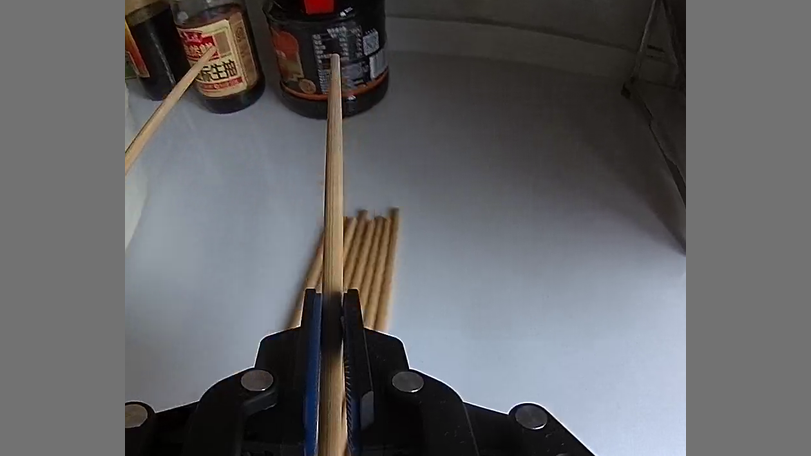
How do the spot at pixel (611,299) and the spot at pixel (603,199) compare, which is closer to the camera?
spot at pixel (611,299)

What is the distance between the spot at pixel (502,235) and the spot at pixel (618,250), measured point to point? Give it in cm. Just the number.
9.5

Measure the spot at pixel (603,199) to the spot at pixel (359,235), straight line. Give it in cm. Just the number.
19.7

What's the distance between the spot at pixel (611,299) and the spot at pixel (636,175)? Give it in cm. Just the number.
13.2

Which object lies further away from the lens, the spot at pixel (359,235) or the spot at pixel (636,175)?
spot at pixel (636,175)

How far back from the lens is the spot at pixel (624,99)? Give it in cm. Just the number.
37.9

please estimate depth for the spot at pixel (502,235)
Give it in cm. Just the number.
27.0

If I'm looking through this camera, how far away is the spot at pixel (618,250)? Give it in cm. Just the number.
26.7

